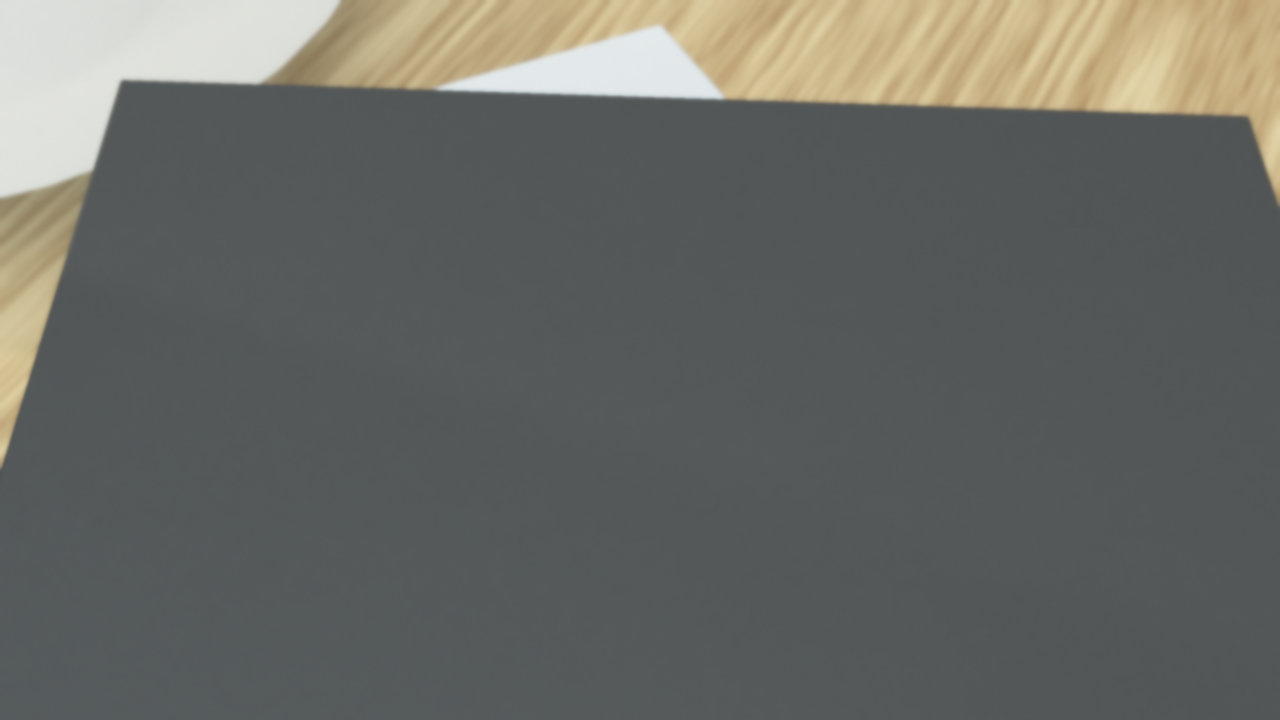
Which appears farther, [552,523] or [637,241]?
[637,241]

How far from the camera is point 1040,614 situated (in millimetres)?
239

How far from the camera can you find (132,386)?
0.26 meters

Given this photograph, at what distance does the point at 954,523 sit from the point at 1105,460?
0.076ft

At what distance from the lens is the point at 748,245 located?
0.932 feet

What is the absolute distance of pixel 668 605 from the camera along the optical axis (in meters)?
0.24

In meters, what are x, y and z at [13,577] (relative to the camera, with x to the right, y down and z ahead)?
(-0.073, 0.025, 0.237)

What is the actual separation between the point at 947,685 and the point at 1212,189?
0.335ft

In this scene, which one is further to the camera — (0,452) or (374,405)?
(0,452)

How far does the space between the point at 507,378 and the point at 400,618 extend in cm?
4.1

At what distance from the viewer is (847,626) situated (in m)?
0.24

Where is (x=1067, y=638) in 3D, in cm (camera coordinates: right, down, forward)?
(5.0, 3.2, 23.7)

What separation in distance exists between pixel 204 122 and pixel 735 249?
0.08 metres

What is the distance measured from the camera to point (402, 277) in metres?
0.28

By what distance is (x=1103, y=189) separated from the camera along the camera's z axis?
296 mm

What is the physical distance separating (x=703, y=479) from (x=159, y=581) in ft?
0.22

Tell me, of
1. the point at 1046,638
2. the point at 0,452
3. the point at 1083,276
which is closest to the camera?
the point at 1046,638

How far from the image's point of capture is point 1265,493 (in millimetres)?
254

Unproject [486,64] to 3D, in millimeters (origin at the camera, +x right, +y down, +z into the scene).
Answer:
(-34, -66, 455)

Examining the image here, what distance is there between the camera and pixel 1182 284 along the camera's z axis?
0.924ft

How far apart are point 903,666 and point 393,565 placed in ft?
0.20

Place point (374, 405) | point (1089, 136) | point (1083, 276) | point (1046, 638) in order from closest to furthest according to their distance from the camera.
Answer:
point (1046, 638)
point (374, 405)
point (1083, 276)
point (1089, 136)

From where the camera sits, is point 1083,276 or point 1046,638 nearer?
point 1046,638
